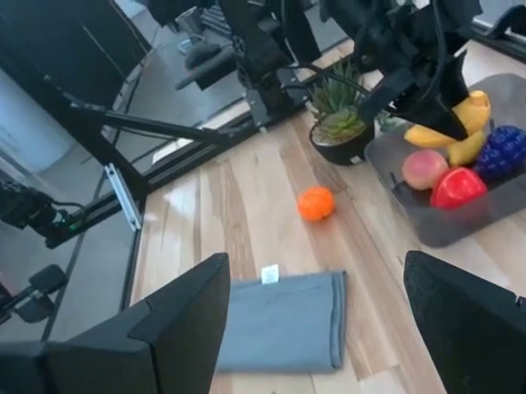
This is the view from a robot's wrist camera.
Dragging the banana to the right in the image: toward the centre or away from the centre? Answer in JSON. Answer: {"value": "away from the centre"}
Which side should I shove the banana from, right or left, so it slides out of the frame across the more distant side edge? Answer in JSON. Answer: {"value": "right"}
Would telling the robot to swing its gripper rightward in the camera frame send it away from it or toward it, with respect to the grapes seen at (501, 151)? Answer in JSON. Answer: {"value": "toward it"}
